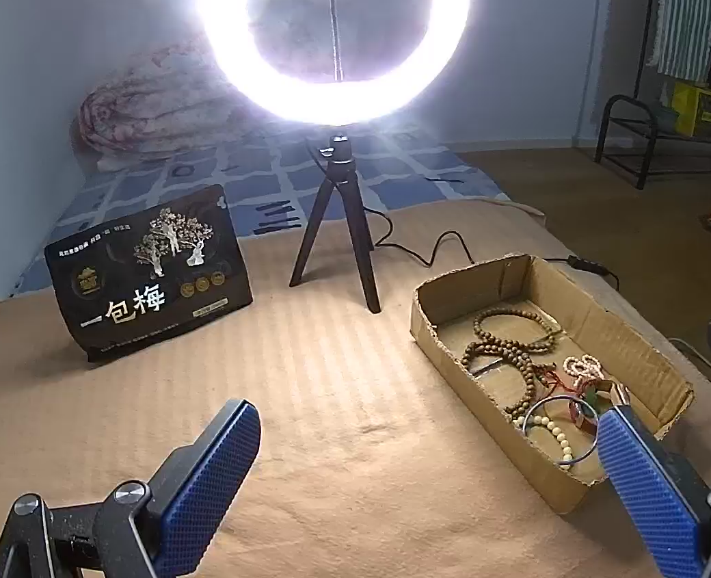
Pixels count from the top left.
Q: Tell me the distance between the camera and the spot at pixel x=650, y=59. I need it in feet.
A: 4.4 feet.
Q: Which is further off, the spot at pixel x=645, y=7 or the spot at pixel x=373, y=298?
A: The spot at pixel x=645, y=7.
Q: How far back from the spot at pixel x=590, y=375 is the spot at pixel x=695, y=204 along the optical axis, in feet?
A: 3.4 feet.
